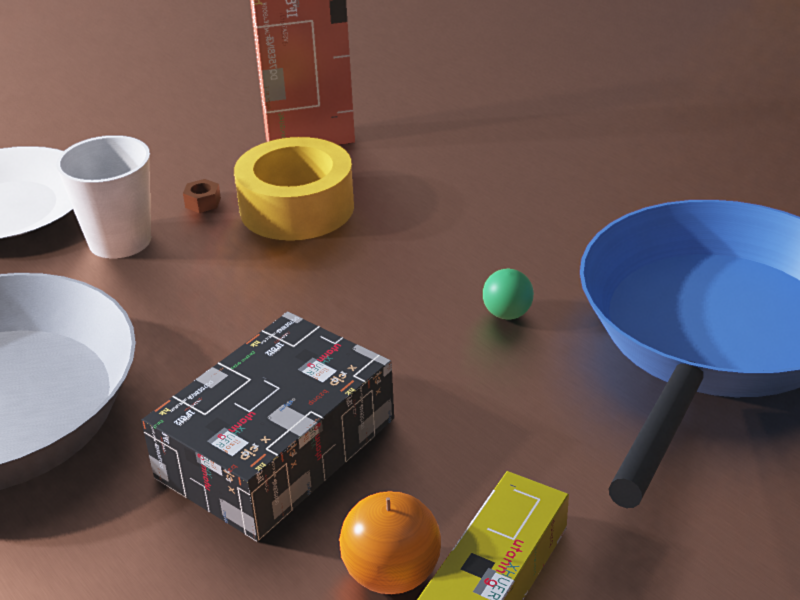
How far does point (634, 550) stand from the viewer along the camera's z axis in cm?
79.6

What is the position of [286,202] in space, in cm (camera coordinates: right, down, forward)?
(-10.4, -9.0, 108.5)

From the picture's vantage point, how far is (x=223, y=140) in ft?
4.16

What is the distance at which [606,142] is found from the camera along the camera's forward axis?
1.24 metres

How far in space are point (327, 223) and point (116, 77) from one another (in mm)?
438

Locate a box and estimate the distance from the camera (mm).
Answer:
[270, 423], 821 mm

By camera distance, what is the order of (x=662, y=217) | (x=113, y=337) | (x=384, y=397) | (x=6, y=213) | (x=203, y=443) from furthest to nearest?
(x=6, y=213), (x=662, y=217), (x=113, y=337), (x=384, y=397), (x=203, y=443)

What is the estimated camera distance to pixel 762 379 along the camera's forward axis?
88.0 cm

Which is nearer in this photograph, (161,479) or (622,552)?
(622,552)

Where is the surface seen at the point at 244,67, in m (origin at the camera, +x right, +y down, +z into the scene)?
(-0.186, -0.278, 1.410)

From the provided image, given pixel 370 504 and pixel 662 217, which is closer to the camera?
pixel 370 504

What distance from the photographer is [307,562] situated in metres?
0.80

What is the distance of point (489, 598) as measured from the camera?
0.72m

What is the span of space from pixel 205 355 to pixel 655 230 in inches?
16.20

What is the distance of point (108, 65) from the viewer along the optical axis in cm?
142.7

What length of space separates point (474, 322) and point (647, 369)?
152mm

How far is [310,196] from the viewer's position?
3.559ft

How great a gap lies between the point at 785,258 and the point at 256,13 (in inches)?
21.55
